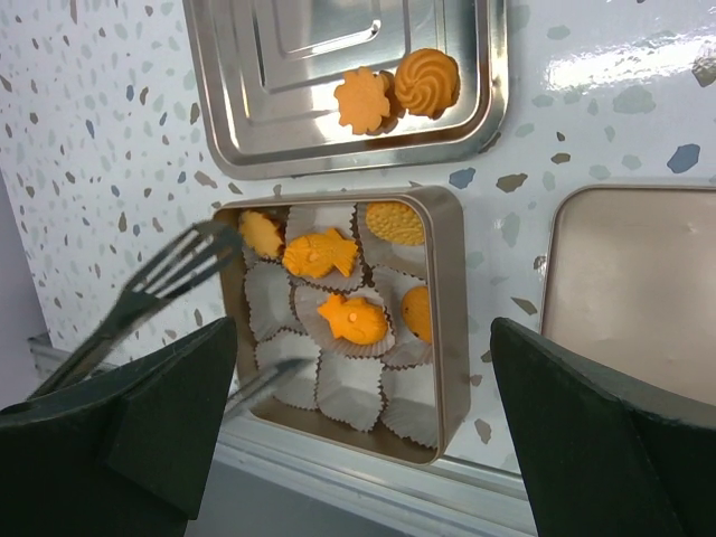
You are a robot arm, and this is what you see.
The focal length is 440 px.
<question>Judging by the camera view, is the swirl within 0.1 metres of the gripper's fingertips, straight-line? Format: JSON</question>
<answer>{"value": false}</answer>
<question>Taking the swirl as the fixed target, in which direction, right or left, must the tray near [272, 58] travel within the frame? Format: JSON</question>
<answer>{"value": "right"}</answer>
